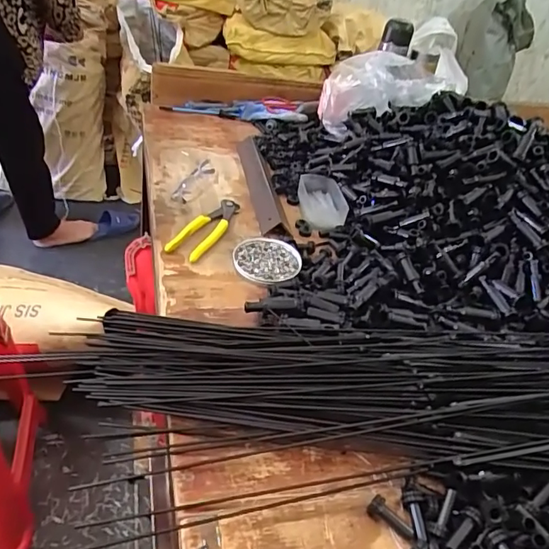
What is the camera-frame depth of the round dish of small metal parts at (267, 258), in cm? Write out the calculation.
Opposite edges: (232, 260), (301, 260)
Physical size across the view ~ 9.4 cm
Apparent size = 301 - 232 = 69 px
Focal length ~ 500 px
Distance = focal length * physical size / apparent size = 500 * 9.4 / 69 = 68.1 cm
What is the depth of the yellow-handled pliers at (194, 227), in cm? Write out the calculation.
Opposite edges: (168, 254), (227, 199)
Physical size across the view ~ 11.7 cm
Apparent size = sqrt((227 - 168)**2 + (254 - 199)**2) = 81 px
Distance = focal length * physical size / apparent size = 500 * 11.7 / 81 = 72.2 cm
